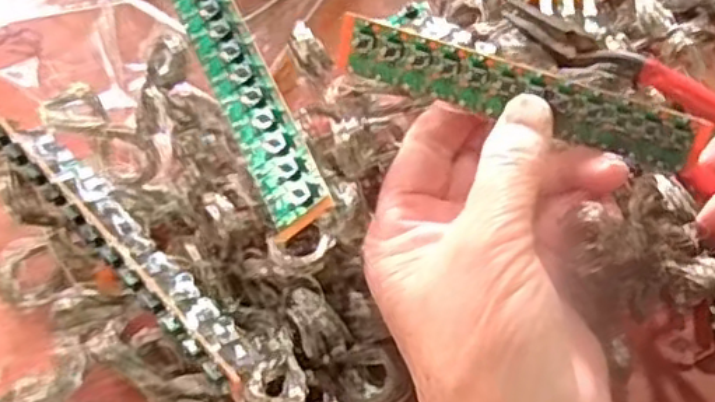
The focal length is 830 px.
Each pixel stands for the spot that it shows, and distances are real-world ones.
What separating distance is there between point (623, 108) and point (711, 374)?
0.347ft

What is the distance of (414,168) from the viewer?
0.28m

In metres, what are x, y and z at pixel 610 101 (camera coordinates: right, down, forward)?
(0.082, -0.032, 0.258)

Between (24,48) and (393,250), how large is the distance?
20.0 cm

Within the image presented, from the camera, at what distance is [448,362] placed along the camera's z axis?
23.2 cm

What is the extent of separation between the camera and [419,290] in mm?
249

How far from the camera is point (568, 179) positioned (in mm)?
267

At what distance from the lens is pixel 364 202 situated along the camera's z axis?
0.29 metres

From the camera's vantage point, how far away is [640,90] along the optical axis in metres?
0.26

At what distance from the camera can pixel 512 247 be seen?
0.775 ft

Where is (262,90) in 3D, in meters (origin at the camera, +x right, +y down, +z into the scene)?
(-0.030, -0.038, 0.287)

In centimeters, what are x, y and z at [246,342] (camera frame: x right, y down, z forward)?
(-3.3, 4.5, 29.0)

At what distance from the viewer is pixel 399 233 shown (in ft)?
0.89

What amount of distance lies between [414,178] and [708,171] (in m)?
0.11

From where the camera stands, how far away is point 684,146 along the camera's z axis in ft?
0.84
